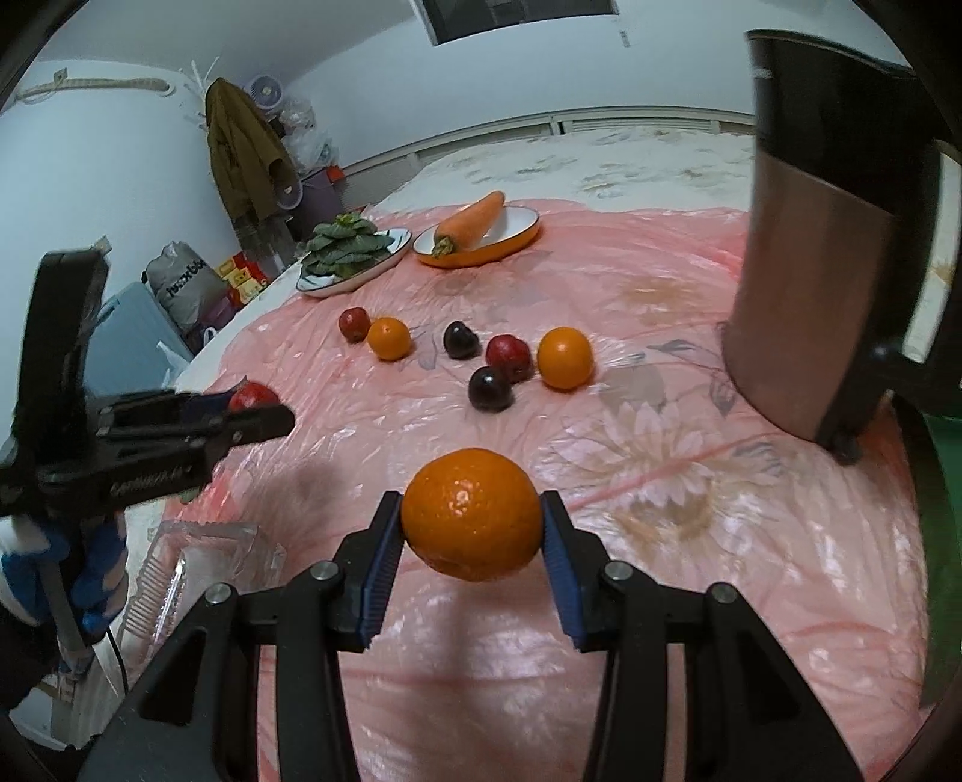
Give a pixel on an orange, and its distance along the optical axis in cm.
x=472, y=523, 9.4 cm
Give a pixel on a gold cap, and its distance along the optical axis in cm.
I don't see any gold cap in this image.
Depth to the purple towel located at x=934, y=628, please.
This image doesn't seem to have a purple towel in it.
